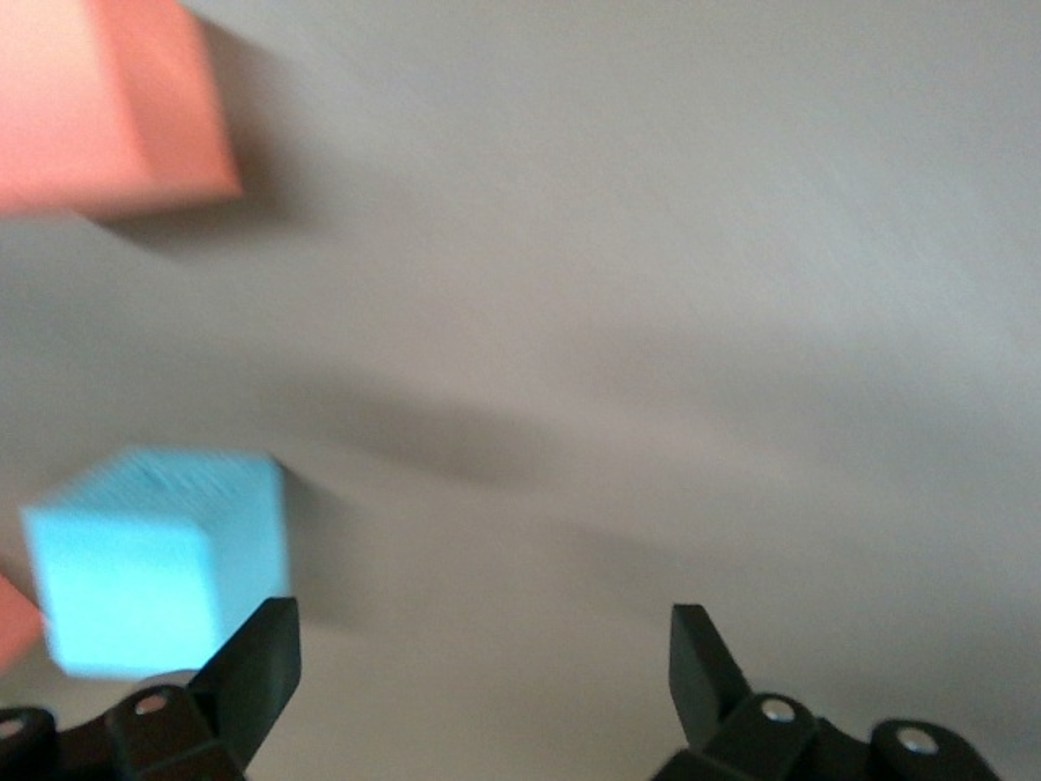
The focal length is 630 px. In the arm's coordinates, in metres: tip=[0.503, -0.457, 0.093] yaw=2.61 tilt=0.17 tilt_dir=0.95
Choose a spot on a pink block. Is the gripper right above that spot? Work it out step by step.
Pink block: at (109, 109)
Going straight down, the gripper lands at: (503, 486)
Error right in the image ≈ -0.100 m
Error up in the image ≈ 0.136 m
Image right, in the arm's axes = (cos(yaw), sin(yaw)) = (cos(2.61), sin(2.61)) = (-0.862, 0.507)
Image up, in the arm's axes = (-sin(yaw), cos(yaw)) = (-0.507, -0.862)
Move = error right × image right + error up × image up = -0.100 × (-0.862, 0.507) + 0.136 × (-0.507, -0.862) = (0.017, -0.168) m
Goal = tip + move = (0.503, -0.457) + (0.017, -0.168) = (0.520, -0.625) m
Distance to move = √(0.017² + (-0.168)²) = 0.169 m
Lined up (within 0.02 m)? 0.169 ≥ 0.02, so no
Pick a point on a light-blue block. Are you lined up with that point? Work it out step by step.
Light-blue block: at (156, 552)
Going straight down, the gripper lands at: (503, 486)
Error right in the image ≈ -0.111 m
Error up in the image ≈ 0.002 m
Image right, in the arm's axes = (cos(yaw), sin(yaw)) = (cos(2.61), sin(2.61)) = (-0.862, 0.507)
Image up, in the arm's axes = (-sin(yaw), cos(yaw)) = (-0.507, -0.862)
Move = error right × image right + error up × image up = -0.111 × (-0.862, 0.507) + 0.002 × (-0.507, -0.862) = (0.095, -0.058) m
Goal = tip + move = (0.503, -0.457) + (0.095, -0.058) = (0.598, -0.515) m
Distance to move = √(0.095² + (-0.058)²) = 0.111 m
Lined up (within 0.02 m)? 0.111 ≥ 0.02, so no
